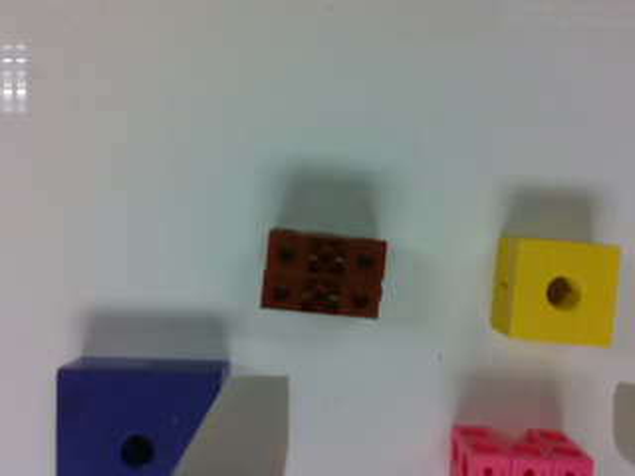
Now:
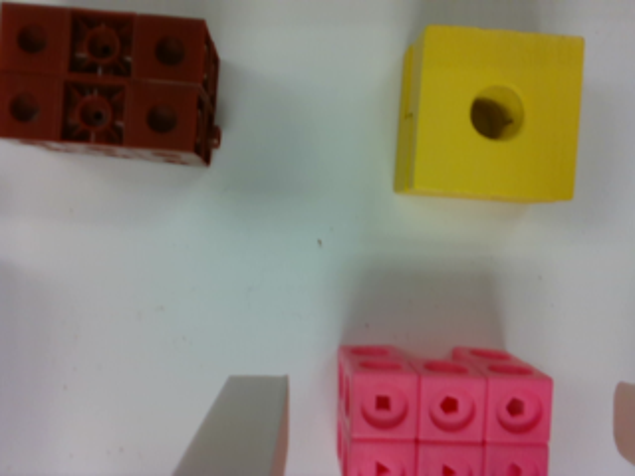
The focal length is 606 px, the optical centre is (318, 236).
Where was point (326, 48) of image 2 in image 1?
[448, 233]
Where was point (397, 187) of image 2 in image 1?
[494, 325]
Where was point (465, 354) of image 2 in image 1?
[537, 436]
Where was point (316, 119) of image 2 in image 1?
[440, 278]
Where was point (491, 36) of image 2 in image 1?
[560, 246]
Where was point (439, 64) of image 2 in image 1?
[527, 263]
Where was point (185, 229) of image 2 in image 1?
[354, 347]
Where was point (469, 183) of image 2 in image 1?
[544, 336]
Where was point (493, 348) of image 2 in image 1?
[554, 429]
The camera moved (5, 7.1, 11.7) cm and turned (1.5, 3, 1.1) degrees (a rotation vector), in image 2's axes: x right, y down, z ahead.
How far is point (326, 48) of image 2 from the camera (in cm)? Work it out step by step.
Same point in image 1: (448, 233)
Lens distortion: small
Corrected for the turn = (448, 233) rotated by (-1.5, -3, -1.1) degrees = (415, 247)
Disparity in y = 247 - 48 = 199 px
Pixels from centre = 247 - 236 = 11 px
Depth = (focal length * move down - pixels from centre * move ahead) / disparity = (606 * 7.1 - 11 * 11.7) / 199 = (4302.6 - 128.7) / 199 = 4173.9 / 199 = 21.0 cm
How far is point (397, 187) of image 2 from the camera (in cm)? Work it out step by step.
Same point in image 1: (494, 325)
Lens distortion: small
Corrected for the turn = (494, 325) rotated by (-1.5, -3, -1.1) degrees = (463, 337)
Disparity in y = 337 - 187 = 150 px
Pixels from centre = 337 - 236 = 101 px
Depth = (focal length * move down - pixels from centre * move ahead) / disparity = (606 * 7.1 - 101 * 11.7) / 150 = (4302.6 - 1181.7) / 150 = 3120.9 / 150 = 20.8 cm
